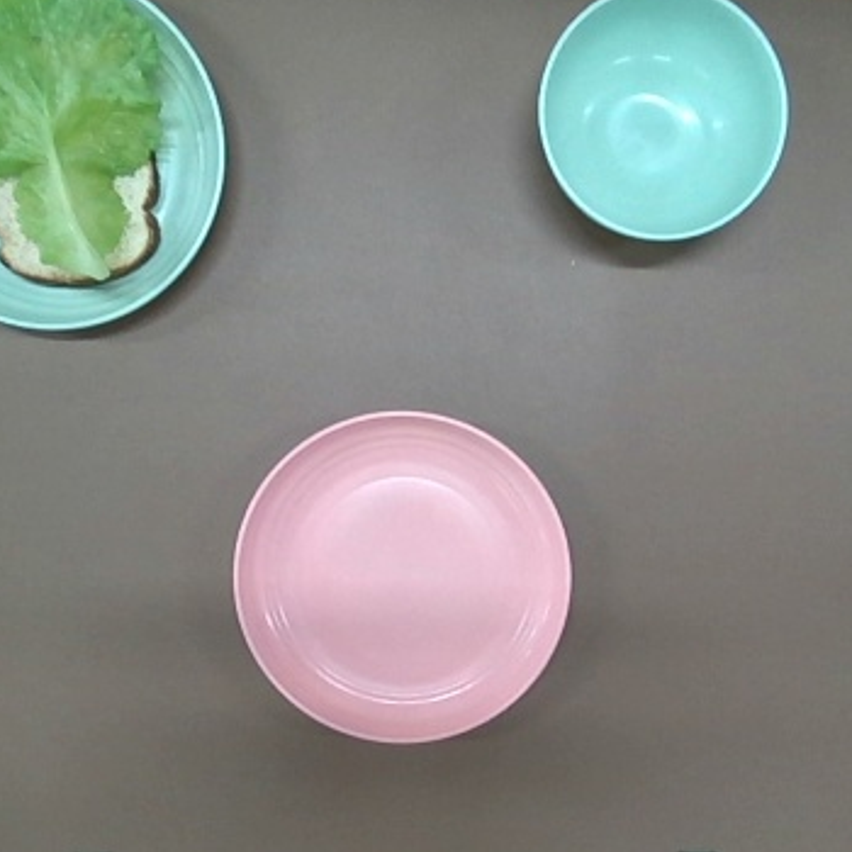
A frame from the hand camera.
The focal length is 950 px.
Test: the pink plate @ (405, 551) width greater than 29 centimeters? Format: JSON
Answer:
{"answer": false}
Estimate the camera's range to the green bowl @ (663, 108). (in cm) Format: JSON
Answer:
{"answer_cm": 54.0}
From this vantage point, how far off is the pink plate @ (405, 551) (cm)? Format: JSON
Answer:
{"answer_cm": 57.6}
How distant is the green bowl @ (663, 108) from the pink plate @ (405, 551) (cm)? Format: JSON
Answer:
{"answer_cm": 29.9}
